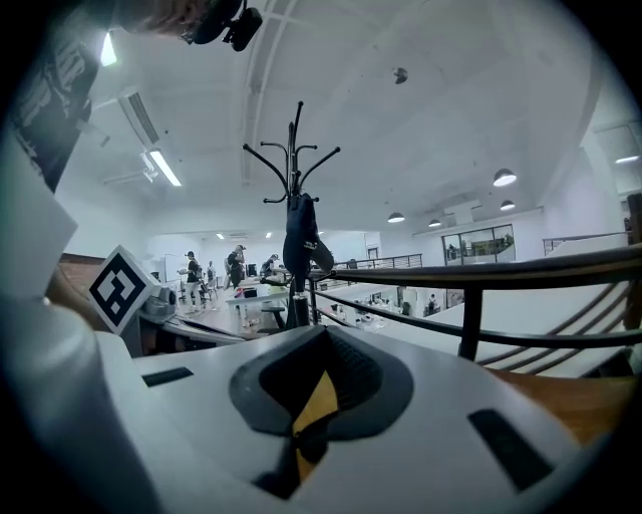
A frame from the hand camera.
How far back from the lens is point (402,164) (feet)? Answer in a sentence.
The camera is 11.8 ft from point (402,164).

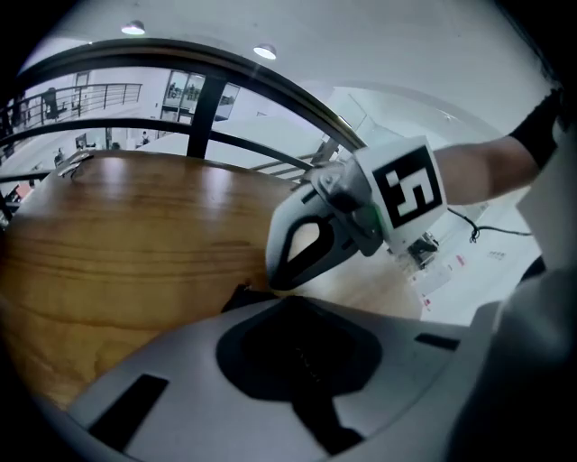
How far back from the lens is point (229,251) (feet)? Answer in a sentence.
The camera is 0.6 ft from point (229,251).

